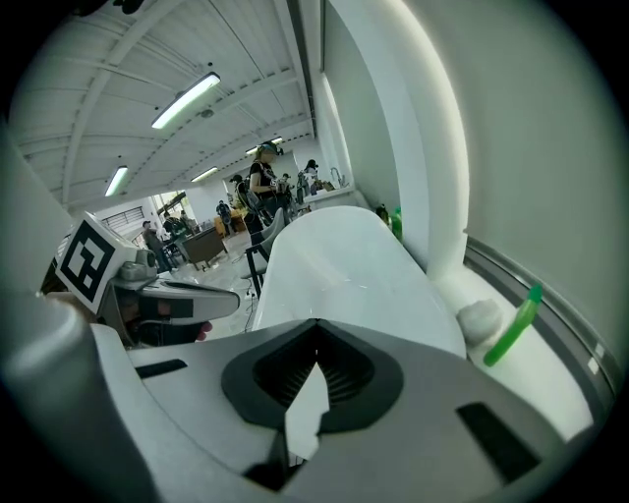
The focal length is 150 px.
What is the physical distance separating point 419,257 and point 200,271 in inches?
143.39

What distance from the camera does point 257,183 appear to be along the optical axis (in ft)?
4.734

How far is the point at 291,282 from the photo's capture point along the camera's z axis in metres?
0.858

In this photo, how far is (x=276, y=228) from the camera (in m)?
1.038

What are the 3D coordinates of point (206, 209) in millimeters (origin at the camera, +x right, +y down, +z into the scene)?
(-3430, -1236, 3994)

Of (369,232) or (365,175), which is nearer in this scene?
(369,232)

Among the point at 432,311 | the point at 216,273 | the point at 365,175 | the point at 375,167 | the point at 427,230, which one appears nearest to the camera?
the point at 432,311

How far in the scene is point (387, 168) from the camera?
34.46 inches

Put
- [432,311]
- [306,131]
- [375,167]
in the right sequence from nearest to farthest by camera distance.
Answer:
[432,311] → [375,167] → [306,131]

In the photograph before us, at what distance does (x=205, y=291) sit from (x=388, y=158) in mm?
1094

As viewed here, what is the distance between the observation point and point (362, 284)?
0.992 meters

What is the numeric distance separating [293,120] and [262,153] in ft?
8.905

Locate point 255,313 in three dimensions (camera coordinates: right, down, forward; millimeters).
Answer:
(-556, 597, 1243)

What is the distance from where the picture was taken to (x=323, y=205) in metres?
1.396

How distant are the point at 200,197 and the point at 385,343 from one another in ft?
18.134

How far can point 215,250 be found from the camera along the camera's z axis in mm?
3015

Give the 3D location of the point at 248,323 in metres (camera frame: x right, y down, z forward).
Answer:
(-0.591, 0.656, 1.155)

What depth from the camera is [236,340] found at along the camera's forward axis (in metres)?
0.068

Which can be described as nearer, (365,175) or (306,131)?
(365,175)

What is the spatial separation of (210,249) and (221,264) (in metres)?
0.533

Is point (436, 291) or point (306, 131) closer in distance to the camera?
point (436, 291)

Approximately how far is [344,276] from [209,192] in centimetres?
487.3

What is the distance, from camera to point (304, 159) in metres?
3.994
